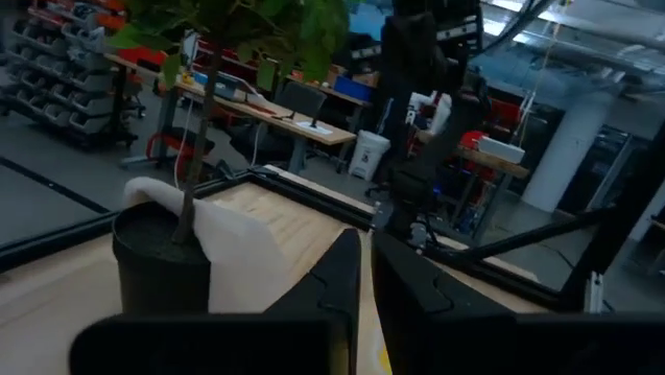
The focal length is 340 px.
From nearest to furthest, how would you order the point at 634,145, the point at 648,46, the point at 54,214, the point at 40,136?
the point at 54,214 < the point at 40,136 < the point at 648,46 < the point at 634,145

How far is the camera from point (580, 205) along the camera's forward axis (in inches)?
190.91

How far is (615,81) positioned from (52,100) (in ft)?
22.41

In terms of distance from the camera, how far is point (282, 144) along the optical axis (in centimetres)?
329.0

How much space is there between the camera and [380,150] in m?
4.84

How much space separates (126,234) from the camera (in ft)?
1.05

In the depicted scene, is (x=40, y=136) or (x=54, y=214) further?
(x=40, y=136)

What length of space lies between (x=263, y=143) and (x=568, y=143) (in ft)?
14.43

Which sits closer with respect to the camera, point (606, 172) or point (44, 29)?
point (44, 29)

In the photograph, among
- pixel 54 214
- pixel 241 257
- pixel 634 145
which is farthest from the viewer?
pixel 634 145

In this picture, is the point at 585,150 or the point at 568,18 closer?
the point at 568,18

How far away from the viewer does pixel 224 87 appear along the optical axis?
9.704 ft

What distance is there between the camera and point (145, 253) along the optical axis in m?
0.30

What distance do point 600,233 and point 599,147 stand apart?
5.26 metres

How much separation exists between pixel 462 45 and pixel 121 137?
3999mm

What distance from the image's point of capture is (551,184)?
4984 mm

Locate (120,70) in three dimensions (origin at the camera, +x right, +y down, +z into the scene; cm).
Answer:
(-216.3, -119.4, 344.3)

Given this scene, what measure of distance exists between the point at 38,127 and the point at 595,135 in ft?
22.30

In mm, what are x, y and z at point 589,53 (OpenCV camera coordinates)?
(3511, -1827, 4546)

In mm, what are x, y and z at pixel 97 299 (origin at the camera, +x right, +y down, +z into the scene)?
(-253, 120, 361)

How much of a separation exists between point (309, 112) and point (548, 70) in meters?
3.76

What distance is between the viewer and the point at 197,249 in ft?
1.13

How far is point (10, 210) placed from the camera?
2.05 meters
